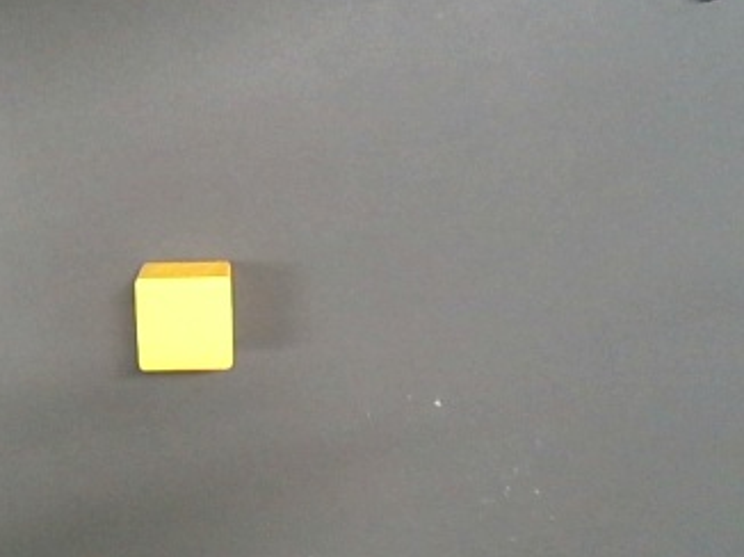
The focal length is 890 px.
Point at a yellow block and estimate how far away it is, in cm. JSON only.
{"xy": [183, 297], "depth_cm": 46.1}
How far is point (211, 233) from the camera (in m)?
0.50
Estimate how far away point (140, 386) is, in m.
0.52
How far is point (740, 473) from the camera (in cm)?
54.4
